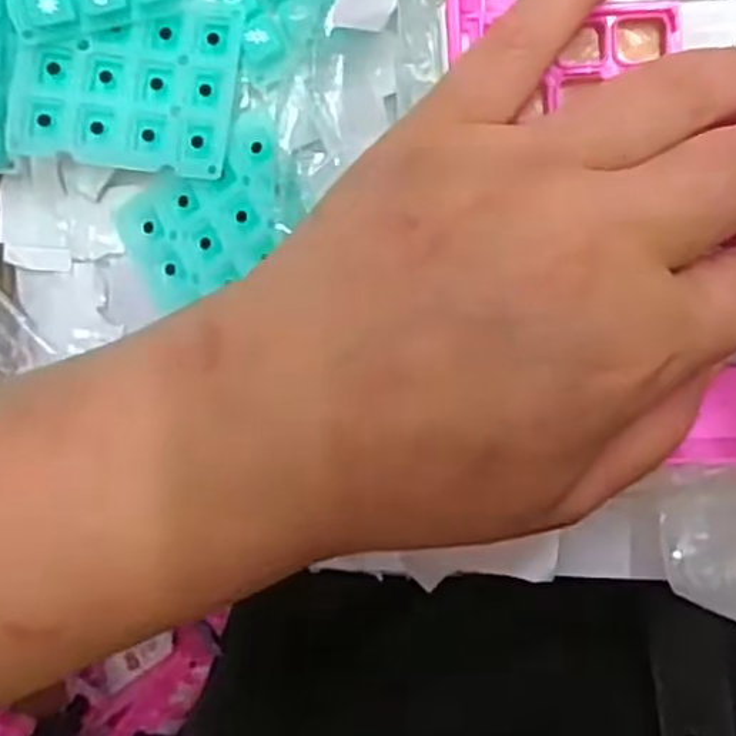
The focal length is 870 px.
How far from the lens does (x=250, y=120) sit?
0.815 feet

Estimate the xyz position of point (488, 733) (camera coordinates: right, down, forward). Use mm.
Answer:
(44, 124, 329)

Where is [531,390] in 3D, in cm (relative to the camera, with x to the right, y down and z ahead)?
(3.2, 0.3, 16.6)

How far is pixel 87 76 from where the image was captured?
0.246 metres

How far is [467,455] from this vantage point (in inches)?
6.72

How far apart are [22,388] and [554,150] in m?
0.118

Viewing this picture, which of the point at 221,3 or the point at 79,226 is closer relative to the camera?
the point at 221,3

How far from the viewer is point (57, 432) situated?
0.600 feet

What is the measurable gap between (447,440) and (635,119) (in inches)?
2.92

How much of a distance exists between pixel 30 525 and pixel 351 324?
71 millimetres

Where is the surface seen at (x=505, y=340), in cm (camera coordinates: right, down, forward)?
(2.7, -0.6, 16.5)

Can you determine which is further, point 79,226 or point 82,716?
point 82,716

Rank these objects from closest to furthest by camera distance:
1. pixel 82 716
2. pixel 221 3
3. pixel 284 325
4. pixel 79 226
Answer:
pixel 284 325, pixel 221 3, pixel 79 226, pixel 82 716

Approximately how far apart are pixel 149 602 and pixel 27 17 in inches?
6.24

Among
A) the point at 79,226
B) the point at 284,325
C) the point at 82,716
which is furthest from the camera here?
the point at 82,716

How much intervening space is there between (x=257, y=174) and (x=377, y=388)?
0.106 metres

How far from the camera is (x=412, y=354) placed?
16.9 cm

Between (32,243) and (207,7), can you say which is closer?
(207,7)

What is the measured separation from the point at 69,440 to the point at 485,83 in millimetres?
110

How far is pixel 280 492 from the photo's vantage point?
178mm

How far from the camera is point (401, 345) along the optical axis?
0.169 metres

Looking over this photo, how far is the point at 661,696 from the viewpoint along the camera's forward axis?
0.975 feet

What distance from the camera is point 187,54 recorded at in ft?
0.803
